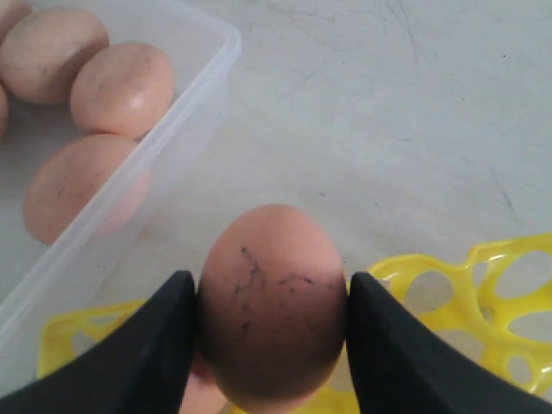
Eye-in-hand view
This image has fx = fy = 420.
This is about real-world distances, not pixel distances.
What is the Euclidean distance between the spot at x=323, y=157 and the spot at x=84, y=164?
12.5 cm
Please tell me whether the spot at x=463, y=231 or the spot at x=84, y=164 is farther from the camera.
The spot at x=463, y=231
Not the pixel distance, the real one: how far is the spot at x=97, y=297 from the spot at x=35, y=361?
3.5 cm
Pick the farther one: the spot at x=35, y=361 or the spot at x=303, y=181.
The spot at x=303, y=181
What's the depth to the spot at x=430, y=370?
7.3 cm
